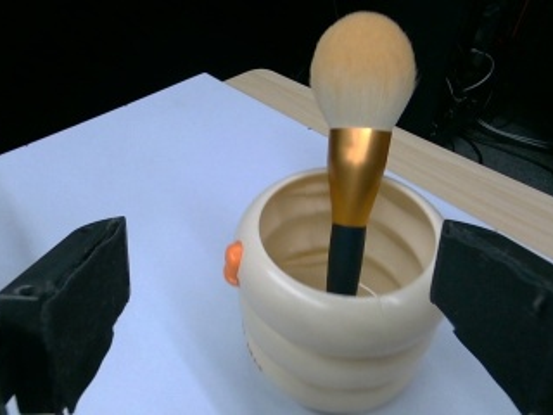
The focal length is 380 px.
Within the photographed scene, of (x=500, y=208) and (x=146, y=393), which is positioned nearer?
(x=146, y=393)

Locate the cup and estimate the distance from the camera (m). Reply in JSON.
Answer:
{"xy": [336, 346], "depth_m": 0.153}

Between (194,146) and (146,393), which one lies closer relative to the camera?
(146,393)

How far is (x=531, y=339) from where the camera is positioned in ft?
0.23

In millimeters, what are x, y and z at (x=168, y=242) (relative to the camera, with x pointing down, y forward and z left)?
(29, 297, 88)

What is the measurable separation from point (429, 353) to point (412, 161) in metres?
0.21

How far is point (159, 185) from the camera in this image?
1.146 feet

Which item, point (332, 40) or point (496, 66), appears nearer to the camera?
point (332, 40)

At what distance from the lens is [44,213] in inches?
12.88

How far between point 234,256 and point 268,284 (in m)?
0.02

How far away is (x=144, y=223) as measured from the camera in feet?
1.03

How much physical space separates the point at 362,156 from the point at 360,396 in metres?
0.12

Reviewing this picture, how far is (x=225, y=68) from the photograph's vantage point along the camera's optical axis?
3.433 ft

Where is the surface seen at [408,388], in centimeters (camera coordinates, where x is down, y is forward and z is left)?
(10.1, 21.6, -7.3)

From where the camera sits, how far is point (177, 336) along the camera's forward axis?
24.0 centimetres

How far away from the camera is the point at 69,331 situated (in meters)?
0.06

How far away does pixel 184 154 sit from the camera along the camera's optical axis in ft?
1.25
